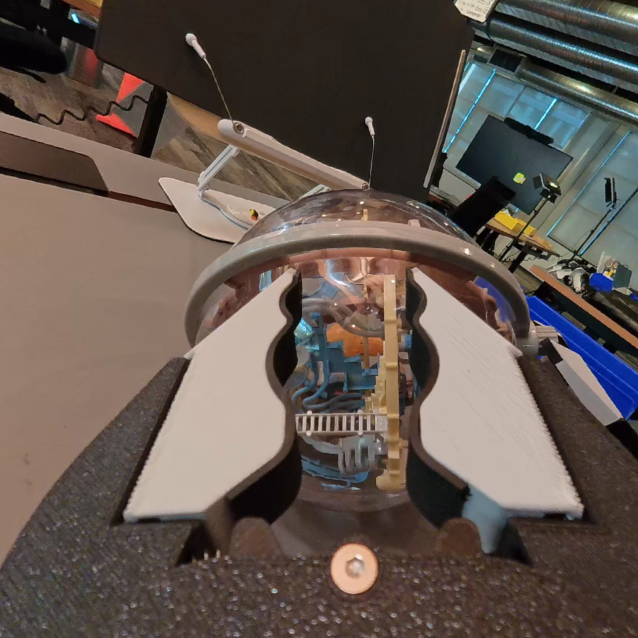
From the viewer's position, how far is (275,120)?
1.579 feet

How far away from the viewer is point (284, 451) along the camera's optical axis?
72 mm

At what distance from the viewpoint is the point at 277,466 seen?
71 mm

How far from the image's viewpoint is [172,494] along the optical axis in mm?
68

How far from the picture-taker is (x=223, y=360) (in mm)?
95

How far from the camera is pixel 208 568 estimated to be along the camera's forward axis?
5.4cm

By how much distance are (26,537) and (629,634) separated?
8.2 cm

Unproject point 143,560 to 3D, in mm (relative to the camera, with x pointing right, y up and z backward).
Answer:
(-24, -34, -59)

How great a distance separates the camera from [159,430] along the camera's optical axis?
0.079m

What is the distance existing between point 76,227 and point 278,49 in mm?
293

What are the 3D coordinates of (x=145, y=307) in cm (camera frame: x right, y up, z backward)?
(-14.7, 0.9, -36.4)

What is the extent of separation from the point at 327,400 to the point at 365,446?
2.6 cm

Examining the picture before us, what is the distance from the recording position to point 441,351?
0.093m

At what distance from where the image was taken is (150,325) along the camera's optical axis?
347 mm

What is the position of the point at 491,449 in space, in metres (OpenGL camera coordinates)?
(0.031, -0.024, -0.070)
